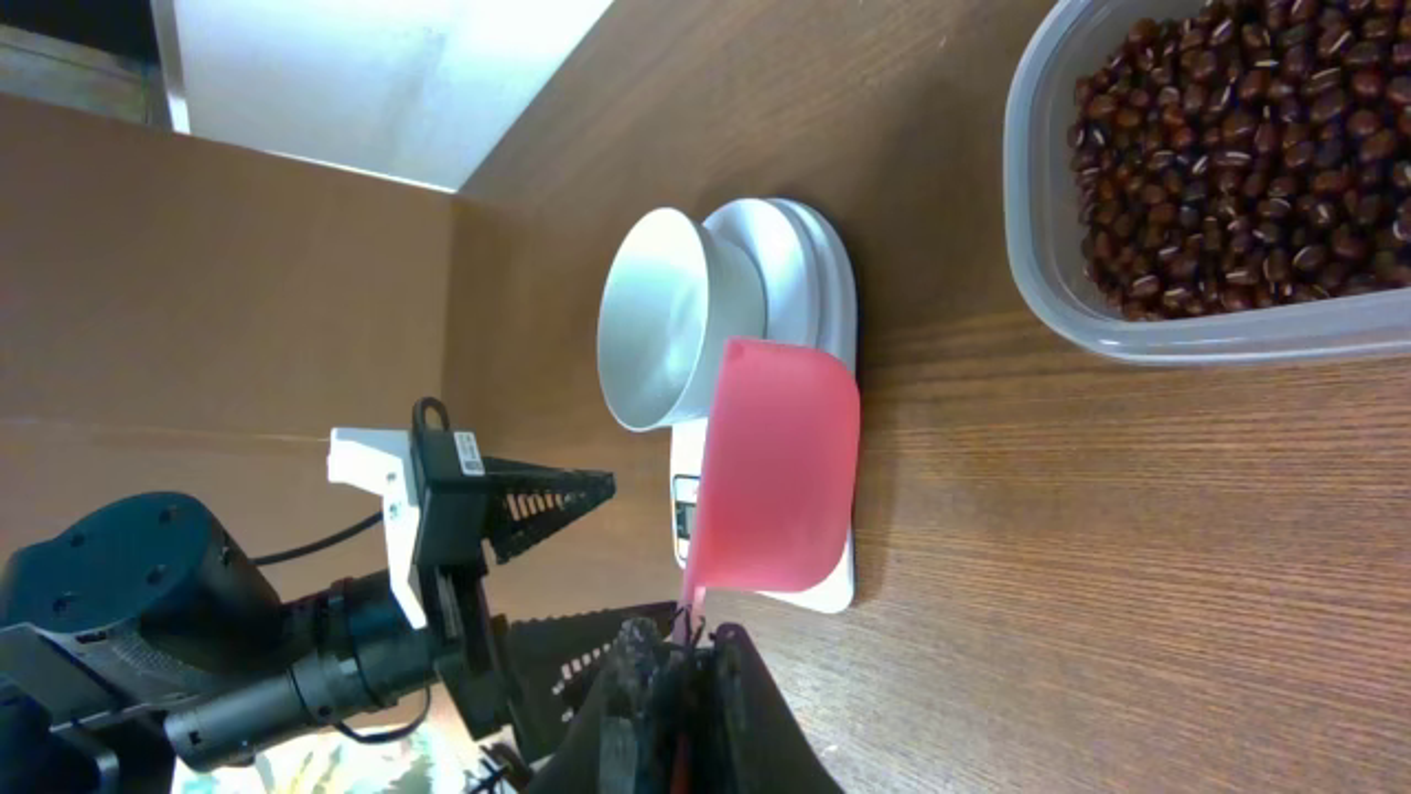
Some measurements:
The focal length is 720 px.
Q: Give the depth of the white scale at x=781, y=232 relative to the camera.
1) 75 cm 2) 37 cm
A: 2
Q: Ignore everything else; how wide is the scoop at x=785, y=409?
1) 1 cm 2) 2 cm
A: 2
Q: how long is the thing, the scoop at x=785, y=409
1) 4 cm 2) 7 cm
A: 1
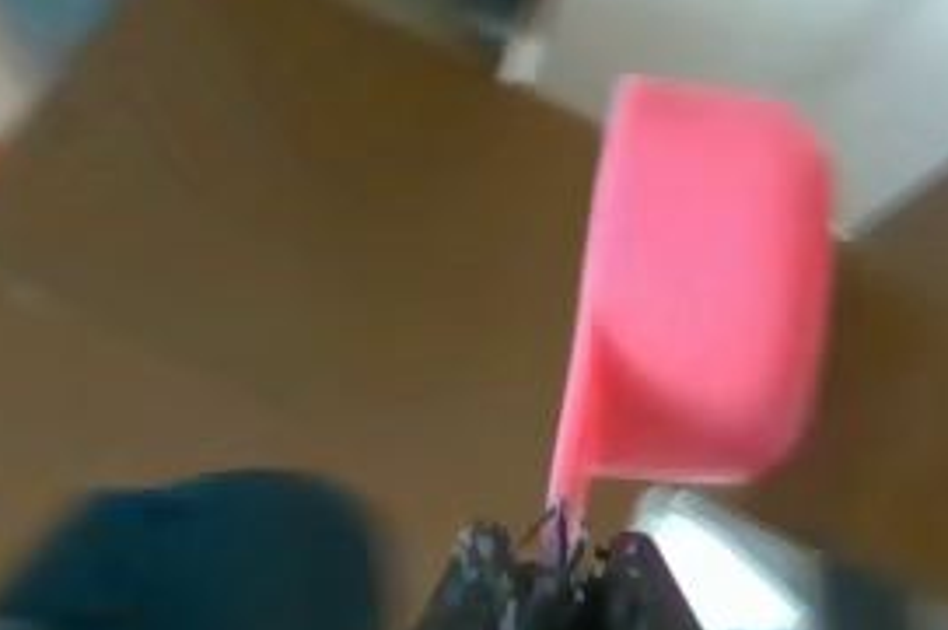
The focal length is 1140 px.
Q: Give the depth of the scoop at x=704, y=299 relative to the camera.
1) 11 cm 2) 5 cm 3) 23 cm
A: 1
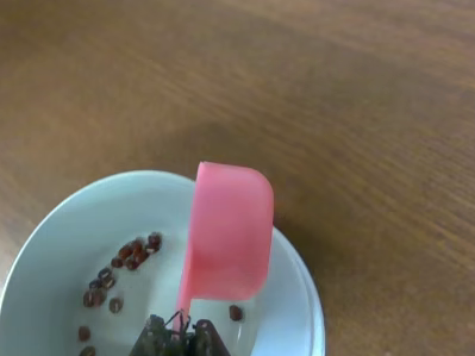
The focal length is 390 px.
Q: Give the depth of the round white bowl at x=133, y=204 relative to the camera.
1) 20 cm 2) 36 cm 3) 66 cm
A: 1
